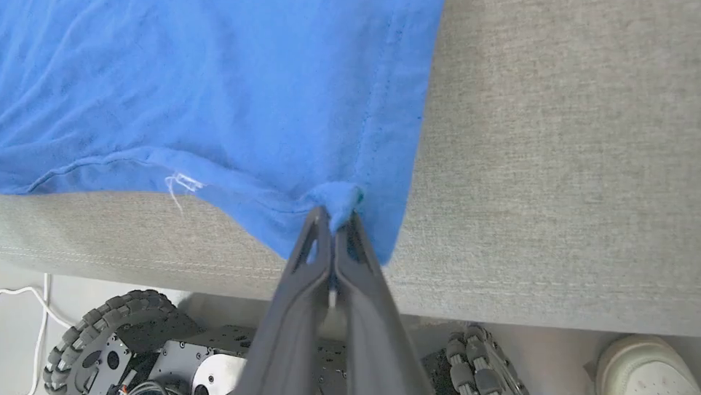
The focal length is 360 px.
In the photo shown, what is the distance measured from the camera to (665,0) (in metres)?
0.122

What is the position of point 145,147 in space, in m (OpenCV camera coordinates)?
(-0.118, -0.028, 0.197)

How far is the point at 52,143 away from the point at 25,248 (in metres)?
0.142

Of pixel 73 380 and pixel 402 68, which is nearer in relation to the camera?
pixel 402 68

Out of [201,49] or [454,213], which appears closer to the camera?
[454,213]

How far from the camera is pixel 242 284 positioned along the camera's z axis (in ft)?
0.728

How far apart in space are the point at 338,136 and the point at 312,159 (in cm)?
1.6

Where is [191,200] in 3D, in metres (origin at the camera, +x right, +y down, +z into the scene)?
(-0.094, 0.002, 0.209)

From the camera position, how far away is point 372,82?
15.2cm

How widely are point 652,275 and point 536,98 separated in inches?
3.14

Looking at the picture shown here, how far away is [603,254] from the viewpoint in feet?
0.471

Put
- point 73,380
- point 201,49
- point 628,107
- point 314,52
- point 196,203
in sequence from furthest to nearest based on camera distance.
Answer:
point 73,380 → point 196,203 → point 201,49 → point 314,52 → point 628,107

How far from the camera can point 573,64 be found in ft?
0.442

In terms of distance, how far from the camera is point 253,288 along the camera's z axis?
0.220 metres

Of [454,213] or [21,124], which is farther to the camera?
[21,124]

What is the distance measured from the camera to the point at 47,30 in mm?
218

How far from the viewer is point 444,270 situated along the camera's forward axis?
167 mm

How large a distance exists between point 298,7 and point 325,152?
0.069 metres

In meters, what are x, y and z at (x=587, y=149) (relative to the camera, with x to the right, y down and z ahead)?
(0.090, -0.018, 0.138)

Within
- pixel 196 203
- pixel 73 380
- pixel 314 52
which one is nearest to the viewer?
pixel 314 52

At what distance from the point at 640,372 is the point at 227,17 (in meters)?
0.532

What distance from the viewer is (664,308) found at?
143 millimetres

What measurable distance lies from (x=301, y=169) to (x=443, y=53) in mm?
79
